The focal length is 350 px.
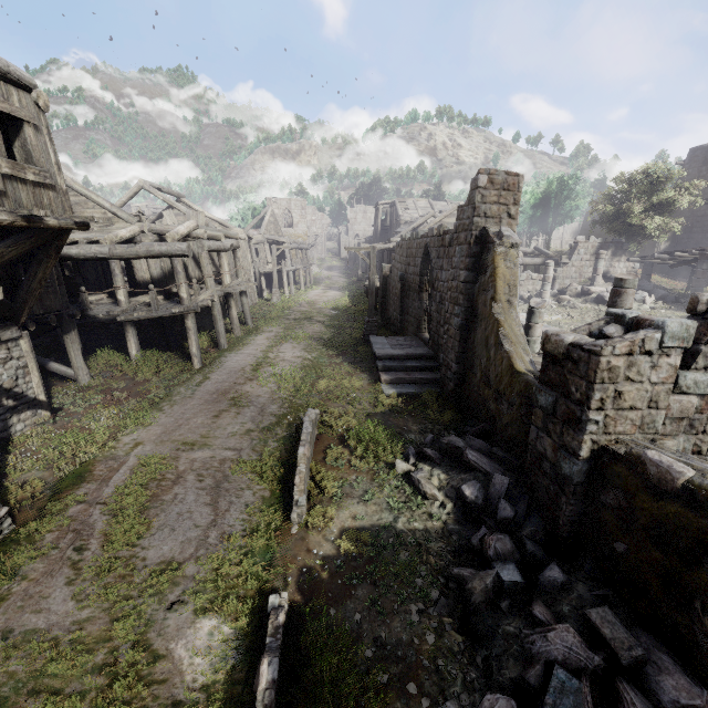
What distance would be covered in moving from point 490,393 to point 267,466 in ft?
19.5

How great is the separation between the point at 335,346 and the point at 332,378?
3530 mm

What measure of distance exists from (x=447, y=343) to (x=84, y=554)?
34.1 ft

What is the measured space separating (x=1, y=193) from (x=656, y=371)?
12330mm

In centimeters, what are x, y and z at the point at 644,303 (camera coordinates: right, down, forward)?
(1683, -292, 2052)

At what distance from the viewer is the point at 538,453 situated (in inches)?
267

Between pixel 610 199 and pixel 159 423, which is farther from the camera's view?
pixel 610 199

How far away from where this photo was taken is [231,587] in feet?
18.6

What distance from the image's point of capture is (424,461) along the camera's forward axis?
855 centimetres

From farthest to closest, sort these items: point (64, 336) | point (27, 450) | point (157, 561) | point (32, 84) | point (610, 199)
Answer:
1. point (610, 199)
2. point (64, 336)
3. point (27, 450)
4. point (32, 84)
5. point (157, 561)

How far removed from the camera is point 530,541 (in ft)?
20.4

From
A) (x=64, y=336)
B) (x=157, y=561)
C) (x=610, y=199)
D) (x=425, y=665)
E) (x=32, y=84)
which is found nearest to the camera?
(x=425, y=665)

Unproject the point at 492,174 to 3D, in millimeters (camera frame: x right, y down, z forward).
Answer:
(3735, -4836, 9523)

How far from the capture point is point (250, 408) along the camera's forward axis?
35.7 ft

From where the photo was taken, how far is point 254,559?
6164 millimetres

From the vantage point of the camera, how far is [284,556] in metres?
6.38

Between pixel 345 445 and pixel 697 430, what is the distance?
282 inches

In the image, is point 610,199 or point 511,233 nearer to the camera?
point 511,233

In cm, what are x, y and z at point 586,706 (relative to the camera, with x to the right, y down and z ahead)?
(268, 406, 408)

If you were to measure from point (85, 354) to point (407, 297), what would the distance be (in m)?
15.4

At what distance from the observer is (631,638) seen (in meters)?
4.49

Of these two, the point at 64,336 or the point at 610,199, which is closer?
the point at 64,336

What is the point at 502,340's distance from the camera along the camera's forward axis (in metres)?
8.85
